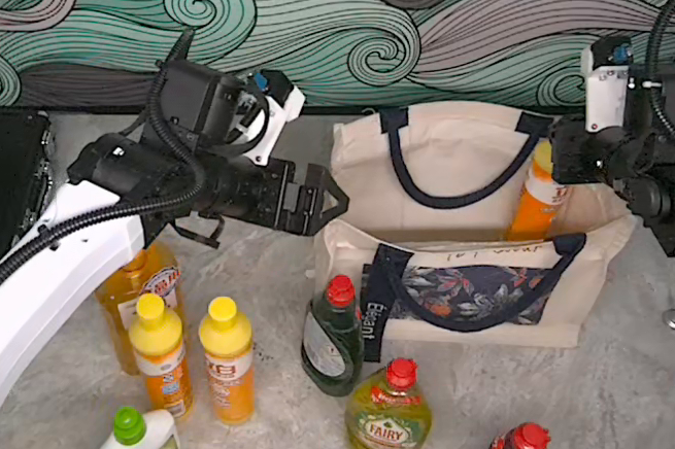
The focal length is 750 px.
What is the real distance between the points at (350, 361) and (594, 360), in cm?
34.0
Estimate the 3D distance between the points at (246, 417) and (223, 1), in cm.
60.0
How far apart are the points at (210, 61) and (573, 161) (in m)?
0.628
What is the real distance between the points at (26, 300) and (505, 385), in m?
0.656
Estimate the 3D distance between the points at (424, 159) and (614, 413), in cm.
38.3
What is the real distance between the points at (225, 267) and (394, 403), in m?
0.361
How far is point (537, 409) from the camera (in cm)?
91.3
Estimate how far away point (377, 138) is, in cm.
91.3
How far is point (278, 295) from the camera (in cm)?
101.3
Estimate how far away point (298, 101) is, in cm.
73.1
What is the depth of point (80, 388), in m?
0.930
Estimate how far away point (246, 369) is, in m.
0.785
